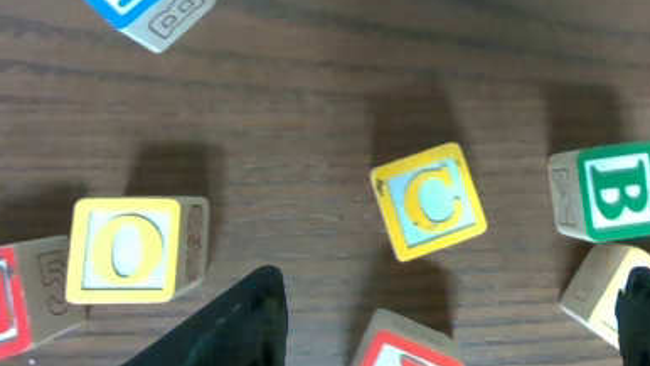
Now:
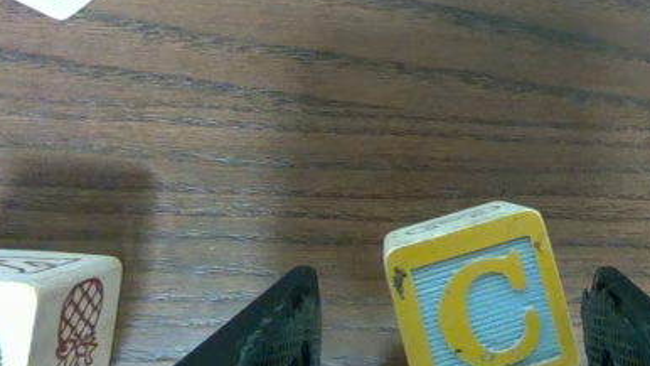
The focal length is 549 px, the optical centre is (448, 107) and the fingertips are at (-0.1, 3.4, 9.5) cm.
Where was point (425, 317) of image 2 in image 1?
[396, 205]
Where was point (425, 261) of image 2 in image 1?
[394, 174]
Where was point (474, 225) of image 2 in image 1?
[422, 154]
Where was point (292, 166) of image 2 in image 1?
[310, 135]
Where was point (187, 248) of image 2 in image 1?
[248, 190]
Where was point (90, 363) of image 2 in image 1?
[199, 257]
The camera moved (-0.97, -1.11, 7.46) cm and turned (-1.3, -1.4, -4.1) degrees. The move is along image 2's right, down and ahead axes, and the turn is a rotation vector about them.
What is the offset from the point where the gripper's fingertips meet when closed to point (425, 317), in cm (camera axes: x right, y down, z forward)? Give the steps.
In image 1: (396, 205)
Lens distortion: small
Without the rotation = (396, 205) rotated by (1.3, 1.4, 4.1) degrees = (403, 189)
Shift in y = 189 - 317 = -128 px
Pixels from centre = 189 - 107 = 82 px
Depth = (focal length * move down - pixels from centre * move ahead) / shift = (549 * (-1.11) - 82 * 7.46) / (-128) = (-609.39 - 611.72) / (-128) = -1221.11 / (-128) = 9.5 cm
Right of the camera = (x - centre x) * depth / focal length = (425 - 448) * 9.5 / 549 = -0.4 cm
Down from the camera = (y - centre y) * depth / focal length = (317 - 107) * 9.5 / 549 = 3.6 cm
From the fingertips = (right, down, depth) - fingertips = (-0.4, 3.6, 9.5) - (-0.1, 3.4, 9.5) = (-0.3, 0.2, 0.0) cm
Between the fingers? yes
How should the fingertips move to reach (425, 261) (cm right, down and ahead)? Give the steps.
In image 1: (394, 174)
Lens distortion: small
Without the rotation = (394, 174) rotated by (1.3, 1.4, 4.1) degrees = (403, 158)
Shift in y = 158 - 261 = -103 px
Pixels from centre = 158 - 107 = 51 px
Depth = (focal length * move down - pixels from centre * move ahead) / shift = (549 * (-1.11) - 51 * 7.46) / (-103) = (-609.39 - 380.46) / (-103) = -989.85 / (-103) = 9.6 cm
Right of the camera = (x - centre x) * depth / focal length = (425 - 448) * 9.6 / 549 = -0.4 cm
Down from the camera = (y - centre y) * depth / focal length = (261 - 107) * 9.6 / 549 = 2.7 cm
From the fingertips = (right, down, depth) - fingertips = (-0.4, 2.7, 9.6) - (-0.1, 3.4, 9.5) = (-0.3, -0.7, 0.1) cm
Between the fingers? yes
